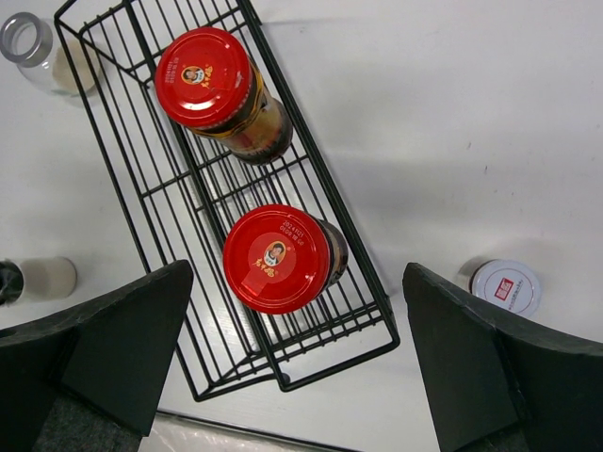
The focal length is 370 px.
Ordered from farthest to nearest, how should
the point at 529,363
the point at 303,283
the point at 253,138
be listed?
the point at 253,138, the point at 303,283, the point at 529,363

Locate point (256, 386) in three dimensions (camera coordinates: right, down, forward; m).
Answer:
(-0.071, 0.220, 0.500)

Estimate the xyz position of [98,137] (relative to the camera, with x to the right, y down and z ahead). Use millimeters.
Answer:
(-218, -90, 379)

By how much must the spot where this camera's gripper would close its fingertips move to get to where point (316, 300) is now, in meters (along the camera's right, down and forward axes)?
(0.014, 0.082, 0.337)

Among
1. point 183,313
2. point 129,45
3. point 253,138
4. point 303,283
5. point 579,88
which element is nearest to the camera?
point 183,313

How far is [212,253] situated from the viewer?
51.6cm

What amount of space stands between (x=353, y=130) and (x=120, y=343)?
44.3cm

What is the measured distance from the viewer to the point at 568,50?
45.3 cm

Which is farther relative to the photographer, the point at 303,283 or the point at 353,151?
the point at 353,151

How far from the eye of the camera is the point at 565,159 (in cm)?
44.6

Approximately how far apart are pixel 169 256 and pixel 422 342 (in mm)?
473

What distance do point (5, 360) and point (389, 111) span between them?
486 millimetres

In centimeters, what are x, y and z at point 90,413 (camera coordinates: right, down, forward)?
(-5.0, 4.4, 8.4)

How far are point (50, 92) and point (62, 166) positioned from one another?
11.5cm

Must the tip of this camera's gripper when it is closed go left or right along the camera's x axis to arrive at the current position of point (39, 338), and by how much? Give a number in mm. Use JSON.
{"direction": "left", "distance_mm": 48}

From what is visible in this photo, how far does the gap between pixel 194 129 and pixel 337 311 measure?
31.3 centimetres

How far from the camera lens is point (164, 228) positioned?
0.535m

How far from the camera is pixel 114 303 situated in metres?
0.098

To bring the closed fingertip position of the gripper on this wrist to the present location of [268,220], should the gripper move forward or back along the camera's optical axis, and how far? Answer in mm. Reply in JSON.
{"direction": "forward", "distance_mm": 74}

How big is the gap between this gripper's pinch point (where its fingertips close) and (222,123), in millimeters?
134

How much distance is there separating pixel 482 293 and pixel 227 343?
0.331 m

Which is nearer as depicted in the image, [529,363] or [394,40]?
[529,363]

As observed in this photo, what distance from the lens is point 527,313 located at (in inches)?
14.08

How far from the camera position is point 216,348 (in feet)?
1.672

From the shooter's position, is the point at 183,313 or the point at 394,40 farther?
the point at 394,40

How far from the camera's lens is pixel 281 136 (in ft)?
1.081

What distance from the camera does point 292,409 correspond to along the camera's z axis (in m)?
0.489
